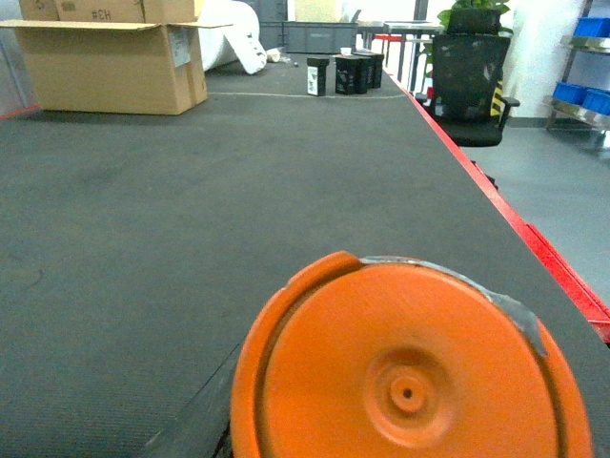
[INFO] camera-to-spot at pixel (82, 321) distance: 41cm.
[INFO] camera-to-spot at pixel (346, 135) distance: 102cm.
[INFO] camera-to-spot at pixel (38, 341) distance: 38cm.
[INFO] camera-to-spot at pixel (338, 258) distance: 7cm.
